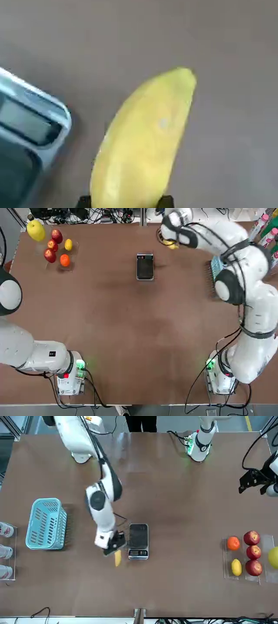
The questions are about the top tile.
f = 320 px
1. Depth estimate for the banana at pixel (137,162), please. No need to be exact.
about 14 centimeters
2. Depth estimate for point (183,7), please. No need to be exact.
about 36 centimeters
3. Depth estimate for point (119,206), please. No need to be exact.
about 13 centimeters
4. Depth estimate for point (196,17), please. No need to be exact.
about 36 centimeters
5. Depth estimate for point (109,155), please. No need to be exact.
about 14 centimeters
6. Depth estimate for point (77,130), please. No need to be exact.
about 35 centimeters
